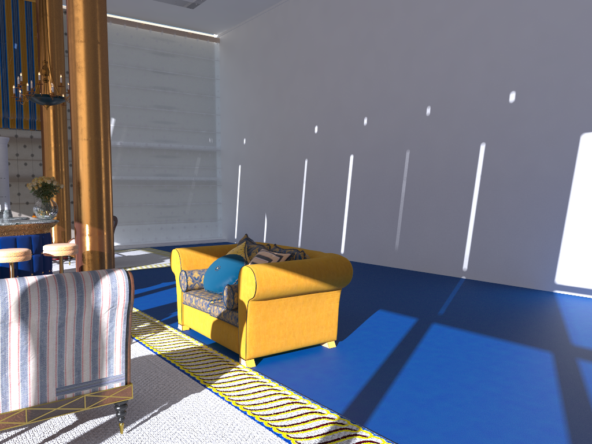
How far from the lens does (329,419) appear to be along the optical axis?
315 cm

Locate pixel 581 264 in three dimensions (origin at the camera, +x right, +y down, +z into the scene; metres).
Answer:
(3.64, 0.49, 6.78)

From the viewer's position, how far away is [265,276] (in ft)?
13.0

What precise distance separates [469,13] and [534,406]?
6531 millimetres

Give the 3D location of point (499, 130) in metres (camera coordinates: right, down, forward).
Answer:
(2.87, -1.44, 7.66)

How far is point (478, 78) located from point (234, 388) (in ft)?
20.7

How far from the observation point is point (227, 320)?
14.2 feet

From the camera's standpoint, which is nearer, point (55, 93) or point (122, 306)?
point (122, 306)

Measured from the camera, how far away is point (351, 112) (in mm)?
10224

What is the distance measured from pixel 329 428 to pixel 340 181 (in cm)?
788

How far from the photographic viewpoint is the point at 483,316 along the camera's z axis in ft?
18.9

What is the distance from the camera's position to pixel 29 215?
39.3ft

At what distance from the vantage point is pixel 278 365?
13.7 feet

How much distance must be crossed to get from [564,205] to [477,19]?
317cm

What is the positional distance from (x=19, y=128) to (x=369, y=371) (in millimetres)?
10994

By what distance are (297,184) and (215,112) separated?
14.0 ft

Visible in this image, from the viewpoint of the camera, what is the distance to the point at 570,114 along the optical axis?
22.4 feet

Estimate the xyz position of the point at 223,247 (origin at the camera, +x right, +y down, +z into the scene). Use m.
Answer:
(-0.90, 0.21, 5.53)

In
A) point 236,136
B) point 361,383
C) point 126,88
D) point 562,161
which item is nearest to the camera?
point 361,383

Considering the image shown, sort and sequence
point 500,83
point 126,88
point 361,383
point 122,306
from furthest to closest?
1. point 126,88
2. point 500,83
3. point 361,383
4. point 122,306

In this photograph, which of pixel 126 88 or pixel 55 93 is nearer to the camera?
pixel 55 93

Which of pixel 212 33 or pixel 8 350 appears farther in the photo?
pixel 212 33

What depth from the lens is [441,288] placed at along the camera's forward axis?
7.45 meters
